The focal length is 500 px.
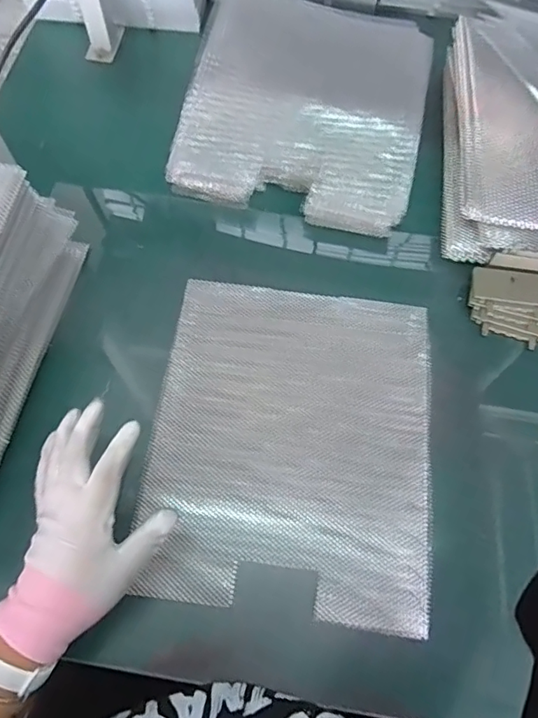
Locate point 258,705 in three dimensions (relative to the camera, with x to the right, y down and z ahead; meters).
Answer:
(-0.006, 0.217, 0.312)

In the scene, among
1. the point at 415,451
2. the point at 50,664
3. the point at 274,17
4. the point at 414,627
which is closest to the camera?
the point at 50,664

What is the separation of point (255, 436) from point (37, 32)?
2.192 ft

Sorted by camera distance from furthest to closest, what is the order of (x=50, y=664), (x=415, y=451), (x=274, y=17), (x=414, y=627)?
(x=274, y=17) → (x=415, y=451) → (x=414, y=627) → (x=50, y=664)

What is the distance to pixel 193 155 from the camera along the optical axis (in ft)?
1.940

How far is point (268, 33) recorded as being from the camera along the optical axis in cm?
62.8

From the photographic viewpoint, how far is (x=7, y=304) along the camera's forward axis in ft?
1.511

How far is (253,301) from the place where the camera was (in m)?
0.563

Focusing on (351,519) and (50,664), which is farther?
(351,519)

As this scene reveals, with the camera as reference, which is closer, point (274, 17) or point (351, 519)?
point (351, 519)

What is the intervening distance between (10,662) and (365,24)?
779mm

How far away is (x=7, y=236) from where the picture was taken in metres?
0.448

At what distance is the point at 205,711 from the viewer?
12.85 inches

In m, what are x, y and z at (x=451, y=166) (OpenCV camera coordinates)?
(0.221, -0.233, 0.611)

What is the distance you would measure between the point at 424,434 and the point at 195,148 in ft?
1.363

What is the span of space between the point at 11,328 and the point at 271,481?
0.952 ft

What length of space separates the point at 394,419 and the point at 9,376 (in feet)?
1.263

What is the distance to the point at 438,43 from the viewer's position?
71.8cm

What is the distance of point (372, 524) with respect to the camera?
0.477 meters

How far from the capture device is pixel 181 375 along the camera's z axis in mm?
516

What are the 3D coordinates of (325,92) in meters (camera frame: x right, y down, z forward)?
(0.068, -0.324, 0.610)

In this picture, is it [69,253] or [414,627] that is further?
[69,253]

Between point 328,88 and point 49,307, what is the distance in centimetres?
42.0
